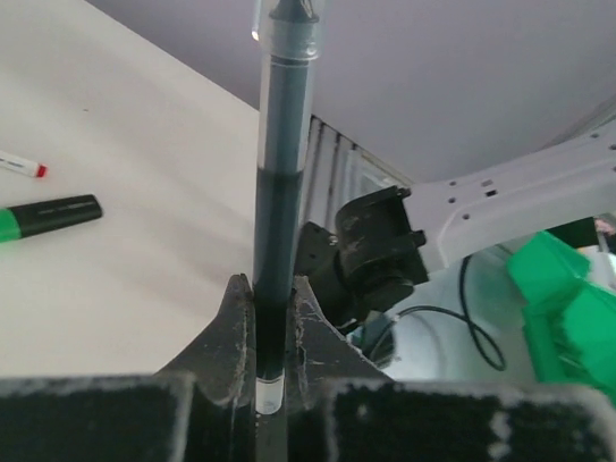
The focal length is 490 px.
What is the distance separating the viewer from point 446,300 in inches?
25.74

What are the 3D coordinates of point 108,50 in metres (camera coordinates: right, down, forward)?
(-0.229, -0.206, 0.541)

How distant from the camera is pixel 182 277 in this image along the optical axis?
435 mm

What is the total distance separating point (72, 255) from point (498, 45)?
1.825 feet

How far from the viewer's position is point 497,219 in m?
0.382

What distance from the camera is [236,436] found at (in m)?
0.049

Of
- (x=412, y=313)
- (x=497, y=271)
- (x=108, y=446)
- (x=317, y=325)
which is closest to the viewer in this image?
(x=108, y=446)

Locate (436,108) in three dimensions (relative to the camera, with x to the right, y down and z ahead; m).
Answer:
(0.178, -0.172, 0.694)

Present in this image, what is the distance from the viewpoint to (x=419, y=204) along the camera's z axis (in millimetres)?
407

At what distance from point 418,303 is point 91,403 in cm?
60.5

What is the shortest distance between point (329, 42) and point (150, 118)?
264 millimetres

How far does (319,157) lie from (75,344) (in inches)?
16.23

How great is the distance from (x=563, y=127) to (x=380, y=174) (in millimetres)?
258

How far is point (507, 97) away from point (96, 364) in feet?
1.976

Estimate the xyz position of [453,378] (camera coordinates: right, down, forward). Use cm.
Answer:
(16.7, 17.1, 57.4)

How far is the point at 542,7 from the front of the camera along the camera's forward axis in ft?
1.938

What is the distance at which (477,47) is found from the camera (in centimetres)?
62.8

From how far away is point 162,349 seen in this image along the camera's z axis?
0.386 meters

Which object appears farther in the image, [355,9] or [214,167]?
[355,9]

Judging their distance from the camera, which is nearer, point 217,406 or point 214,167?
point 217,406

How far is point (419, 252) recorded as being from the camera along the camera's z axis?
1.290ft

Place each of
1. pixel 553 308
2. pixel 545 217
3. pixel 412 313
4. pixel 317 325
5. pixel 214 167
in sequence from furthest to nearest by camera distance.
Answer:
pixel 553 308, pixel 412 313, pixel 214 167, pixel 545 217, pixel 317 325
